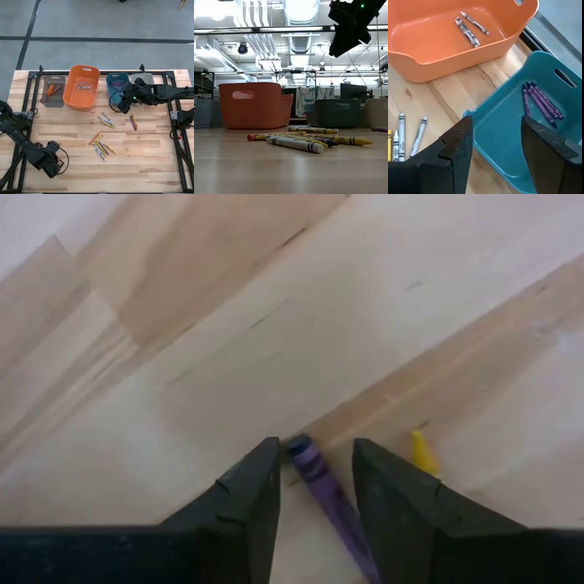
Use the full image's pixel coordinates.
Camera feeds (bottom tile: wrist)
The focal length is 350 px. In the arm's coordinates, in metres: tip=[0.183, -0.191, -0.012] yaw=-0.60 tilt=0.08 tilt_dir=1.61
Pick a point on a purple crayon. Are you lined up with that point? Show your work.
Purple crayon: pixel (322, 486)
Spot straight below the gripper: (319, 452)
Error right in the image ≈ 0.002 m
Error up in the image ≈ -0.008 m
Image right, in the arm's axes = (cos(yaw), sin(yaw)) = (cos(-0.60), sin(-0.60)) = (0.825, -0.565)
Image up, in the arm's axes = (-sin(yaw), cos(yaw)) = (0.565, 0.825)
Move = error right × image right + error up × image up = 0.002 × (0.825, -0.565) + (-0.008) × (0.565, 0.825) = (-0.003, -0.008) m
Goal = tip + move = (0.183, -0.191) + (-0.003, -0.008) = (0.180, -0.199) m
Length of the move = √((-0.003)² + (-0.008)²) = 0.009 m
Lined up (within 0.02 m)? 0.009 < 0.02, so yes
